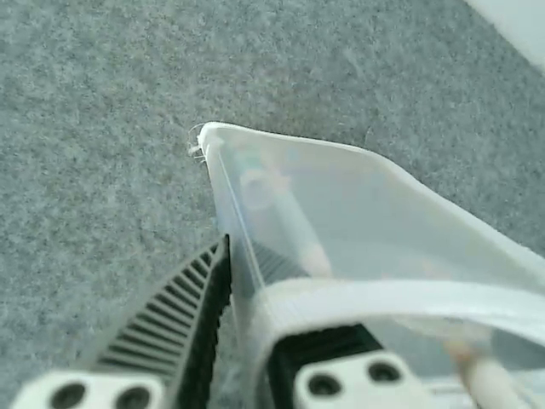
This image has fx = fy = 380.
Depth to the surface at (x=47, y=322), please. (Unit: centimetres) Answer: 23.0
What distance is the surface at (x=443, y=152) from the camera at? (Unit: centimetres) Answer: 32.9
Give the depth of the surface at (x=479, y=183) relative to the camera. (Unit: centimetres) Answer: 33.6
What depth would a depth sensor at the camera report for the surface at (x=155, y=154)? (Unit: centimetres) Answer: 25.6
Is the distance from the camera to the surface at (x=147, y=76) greater than the distance to the surface at (x=306, y=390)? Answer: yes
